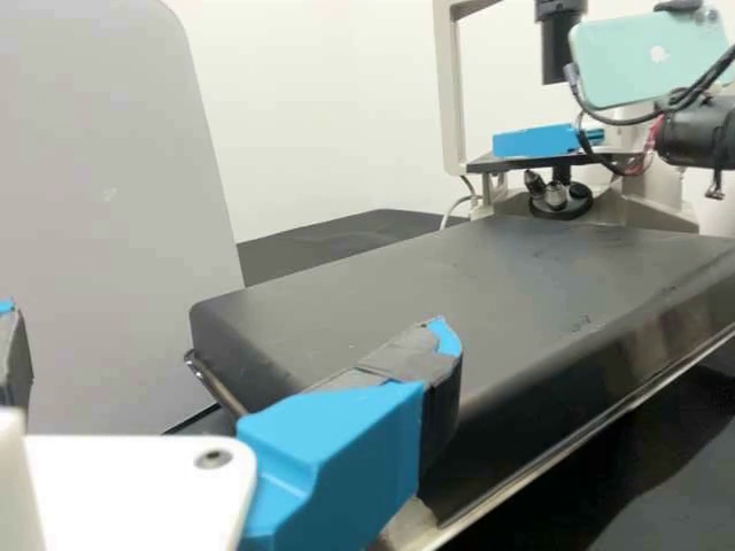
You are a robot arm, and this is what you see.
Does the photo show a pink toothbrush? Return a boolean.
false
